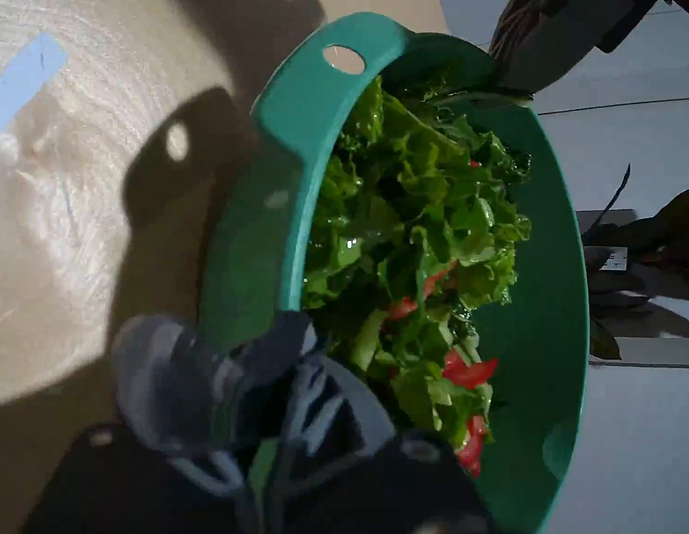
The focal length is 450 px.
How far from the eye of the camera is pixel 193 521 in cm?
6.1

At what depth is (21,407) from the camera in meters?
0.11

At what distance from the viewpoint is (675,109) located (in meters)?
1.97

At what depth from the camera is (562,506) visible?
1.34 meters

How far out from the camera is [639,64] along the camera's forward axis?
77.54 inches

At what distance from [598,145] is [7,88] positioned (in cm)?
233.9

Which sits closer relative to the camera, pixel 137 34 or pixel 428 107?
pixel 137 34

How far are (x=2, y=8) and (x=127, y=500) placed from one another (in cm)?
12.6

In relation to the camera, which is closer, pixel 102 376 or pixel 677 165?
pixel 102 376

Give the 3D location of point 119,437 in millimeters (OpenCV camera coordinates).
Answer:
(-38, 30, 73)

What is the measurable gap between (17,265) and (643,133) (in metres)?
2.42

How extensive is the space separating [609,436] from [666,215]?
0.68 meters

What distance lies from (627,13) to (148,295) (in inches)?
8.24

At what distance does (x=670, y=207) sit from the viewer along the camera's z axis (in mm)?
1254

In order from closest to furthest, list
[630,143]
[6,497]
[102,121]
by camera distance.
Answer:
1. [6,497]
2. [102,121]
3. [630,143]

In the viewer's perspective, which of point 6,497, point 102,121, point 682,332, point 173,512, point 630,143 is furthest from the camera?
point 630,143

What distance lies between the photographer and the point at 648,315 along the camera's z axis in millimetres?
1356

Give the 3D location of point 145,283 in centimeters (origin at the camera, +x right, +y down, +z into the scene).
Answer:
(-6.7, 0.7, 14.5)

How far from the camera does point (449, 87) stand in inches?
8.23

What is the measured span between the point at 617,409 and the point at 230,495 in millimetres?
1686

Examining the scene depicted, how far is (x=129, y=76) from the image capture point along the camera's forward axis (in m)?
0.14

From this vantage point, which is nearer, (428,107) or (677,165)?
(428,107)

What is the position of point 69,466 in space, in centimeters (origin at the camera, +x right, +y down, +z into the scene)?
(-4.4, 3.4, 6.6)
